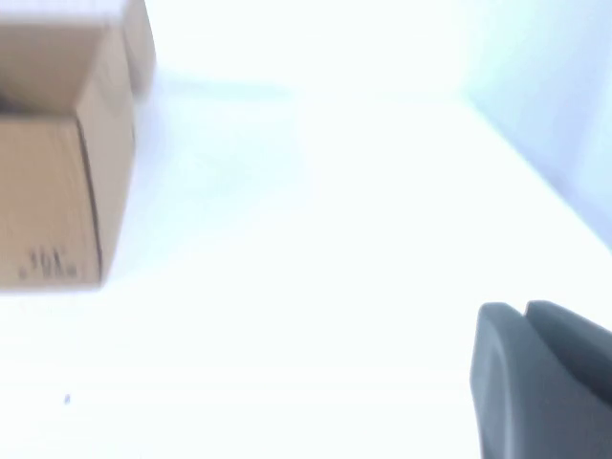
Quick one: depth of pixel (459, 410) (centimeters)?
Approximately 33.4 cm.
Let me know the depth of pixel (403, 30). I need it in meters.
Approximately 0.697 m.
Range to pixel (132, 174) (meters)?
Approximately 0.545 m.
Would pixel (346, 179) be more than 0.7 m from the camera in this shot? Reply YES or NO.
NO.
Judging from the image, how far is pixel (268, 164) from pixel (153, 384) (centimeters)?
Approximately 28.8 cm.
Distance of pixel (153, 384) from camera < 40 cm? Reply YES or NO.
YES.
